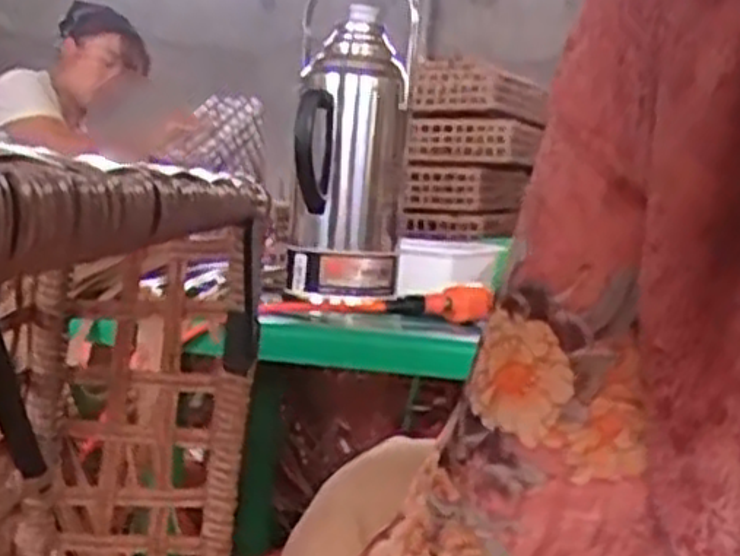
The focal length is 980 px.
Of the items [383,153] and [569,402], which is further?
[383,153]

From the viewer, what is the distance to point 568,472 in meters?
0.275

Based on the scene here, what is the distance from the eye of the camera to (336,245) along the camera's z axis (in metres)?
1.310

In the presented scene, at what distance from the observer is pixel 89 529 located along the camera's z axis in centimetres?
66.0

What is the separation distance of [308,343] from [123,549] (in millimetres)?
446

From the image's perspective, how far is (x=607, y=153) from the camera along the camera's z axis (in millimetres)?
262

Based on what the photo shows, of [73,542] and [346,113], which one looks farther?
[346,113]

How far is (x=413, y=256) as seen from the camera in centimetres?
135.6

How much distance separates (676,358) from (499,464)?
6.9cm

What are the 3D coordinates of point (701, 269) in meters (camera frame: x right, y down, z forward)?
(0.078, -0.002, 0.229)

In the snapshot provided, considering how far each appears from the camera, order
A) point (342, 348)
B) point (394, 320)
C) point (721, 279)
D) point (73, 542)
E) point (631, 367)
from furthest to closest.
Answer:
1. point (394, 320)
2. point (342, 348)
3. point (73, 542)
4. point (631, 367)
5. point (721, 279)

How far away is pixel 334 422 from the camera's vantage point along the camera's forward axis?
1.755 metres

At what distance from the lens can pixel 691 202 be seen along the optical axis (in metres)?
0.223

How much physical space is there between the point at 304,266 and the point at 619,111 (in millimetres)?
1038

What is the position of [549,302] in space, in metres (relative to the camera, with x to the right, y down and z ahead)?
(0.051, 0.007, 0.275)

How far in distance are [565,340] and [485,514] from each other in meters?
0.059

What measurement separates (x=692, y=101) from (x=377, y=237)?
1.113m

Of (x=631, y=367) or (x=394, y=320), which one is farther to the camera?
(x=394, y=320)

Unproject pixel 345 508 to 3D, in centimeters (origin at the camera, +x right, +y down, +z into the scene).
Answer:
(-1.1, 10.4, 44.0)

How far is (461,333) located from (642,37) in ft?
3.105

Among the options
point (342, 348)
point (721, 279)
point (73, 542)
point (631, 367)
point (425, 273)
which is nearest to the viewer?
point (721, 279)

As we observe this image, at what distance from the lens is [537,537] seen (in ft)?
0.921

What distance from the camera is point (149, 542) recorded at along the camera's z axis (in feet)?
2.101
